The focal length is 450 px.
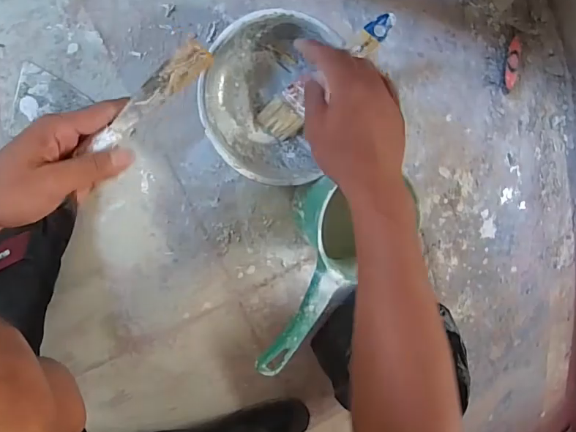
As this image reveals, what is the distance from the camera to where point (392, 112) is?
37.2 cm

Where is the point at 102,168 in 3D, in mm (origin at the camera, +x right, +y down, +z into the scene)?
(-132, -34, 302)

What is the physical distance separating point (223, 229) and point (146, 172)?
0.412 feet

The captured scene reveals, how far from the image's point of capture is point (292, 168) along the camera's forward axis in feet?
1.843

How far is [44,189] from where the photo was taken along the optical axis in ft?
0.906

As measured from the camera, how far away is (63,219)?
19.11 inches

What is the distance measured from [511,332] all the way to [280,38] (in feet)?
2.481

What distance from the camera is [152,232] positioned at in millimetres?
548

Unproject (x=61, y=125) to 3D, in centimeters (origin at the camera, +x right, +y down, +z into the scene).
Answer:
(-16.1, -6.5, 28.9)

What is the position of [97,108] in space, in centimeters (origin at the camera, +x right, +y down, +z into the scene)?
(-13.7, -7.9, 30.0)

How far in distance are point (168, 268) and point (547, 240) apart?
29.76 inches

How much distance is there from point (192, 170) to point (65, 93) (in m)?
0.183

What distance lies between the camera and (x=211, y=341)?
61.5 centimetres

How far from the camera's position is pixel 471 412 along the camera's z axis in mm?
886

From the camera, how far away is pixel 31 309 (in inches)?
18.06

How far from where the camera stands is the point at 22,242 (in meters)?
0.449
